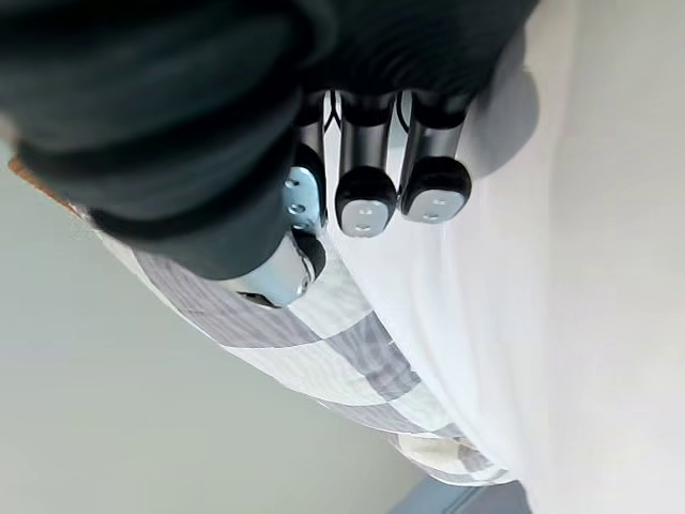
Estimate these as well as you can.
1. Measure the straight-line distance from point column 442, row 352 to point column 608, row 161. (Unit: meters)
0.114 meters
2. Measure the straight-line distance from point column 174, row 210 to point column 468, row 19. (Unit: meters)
0.064 meters
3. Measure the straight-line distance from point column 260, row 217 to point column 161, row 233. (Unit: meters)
0.020 meters
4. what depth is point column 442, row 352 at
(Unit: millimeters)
175 millimeters
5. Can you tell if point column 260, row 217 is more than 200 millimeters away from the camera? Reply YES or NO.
NO
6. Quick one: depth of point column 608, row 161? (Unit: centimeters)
9.5 centimeters
